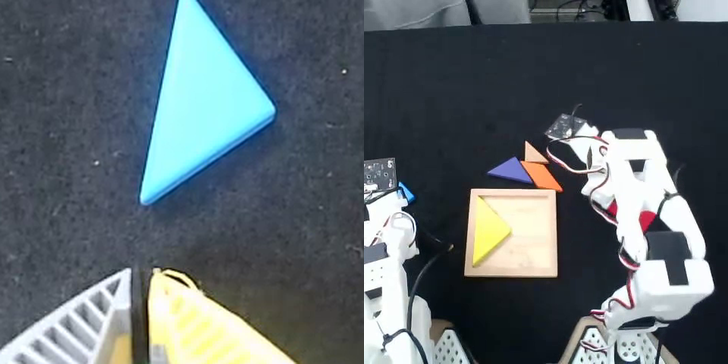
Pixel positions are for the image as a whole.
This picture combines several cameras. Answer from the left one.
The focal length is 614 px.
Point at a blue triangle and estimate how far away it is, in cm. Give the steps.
Position in the image: (204, 102)
Edge pixels: (159, 95), (273, 118)
Apparent size = sqrt((273 - 159)**2 + (118 - 95)**2) = 116 px
Real size ~ 2.4 cm
Distance = focal length * real size / apparent size = 614 * 2.4 / 116 = 12.7 cm
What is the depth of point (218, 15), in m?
0.14
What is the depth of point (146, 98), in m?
0.14
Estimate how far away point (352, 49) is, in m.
0.13
